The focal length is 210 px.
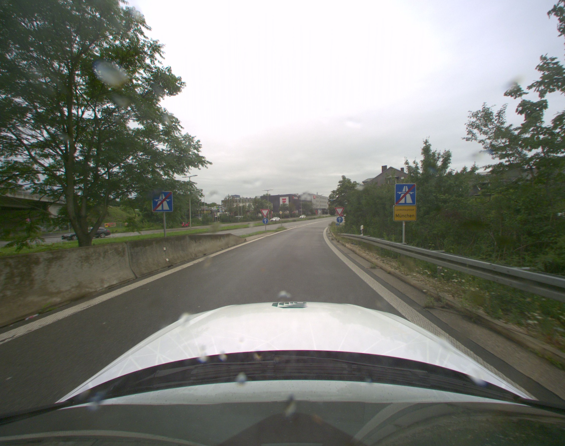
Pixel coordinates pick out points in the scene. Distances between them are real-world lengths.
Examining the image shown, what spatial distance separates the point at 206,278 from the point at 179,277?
34.7 inches

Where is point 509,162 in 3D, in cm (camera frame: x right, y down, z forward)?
(645, -170, 611)

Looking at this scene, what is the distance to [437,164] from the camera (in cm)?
1056

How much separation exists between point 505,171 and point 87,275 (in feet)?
38.3

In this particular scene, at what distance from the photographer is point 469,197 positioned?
7923mm

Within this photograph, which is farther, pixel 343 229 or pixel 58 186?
pixel 343 229

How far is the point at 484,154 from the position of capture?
6.46 m

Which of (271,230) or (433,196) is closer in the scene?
(433,196)

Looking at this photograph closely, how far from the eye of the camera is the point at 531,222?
20.9 ft

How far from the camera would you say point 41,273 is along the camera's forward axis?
12.2 feet

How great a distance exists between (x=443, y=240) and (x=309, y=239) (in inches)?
414

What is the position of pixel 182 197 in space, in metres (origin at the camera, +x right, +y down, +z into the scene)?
(-4.42, -1.03, 8.95)

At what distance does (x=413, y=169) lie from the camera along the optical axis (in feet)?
33.4

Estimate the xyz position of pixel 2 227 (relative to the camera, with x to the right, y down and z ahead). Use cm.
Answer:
(-1116, 24, 830)

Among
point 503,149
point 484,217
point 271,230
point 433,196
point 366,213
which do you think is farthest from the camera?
point 271,230

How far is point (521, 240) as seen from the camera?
17.9 ft

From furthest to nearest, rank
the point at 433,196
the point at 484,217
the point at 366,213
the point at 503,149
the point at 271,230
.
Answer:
the point at 271,230 → the point at 366,213 → the point at 433,196 → the point at 484,217 → the point at 503,149

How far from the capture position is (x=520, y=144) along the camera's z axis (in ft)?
19.8

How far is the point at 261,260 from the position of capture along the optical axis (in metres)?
8.43

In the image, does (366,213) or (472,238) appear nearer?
(472,238)

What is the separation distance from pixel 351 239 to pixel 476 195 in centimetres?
825

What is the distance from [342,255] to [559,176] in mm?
6762

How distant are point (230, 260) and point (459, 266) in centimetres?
692
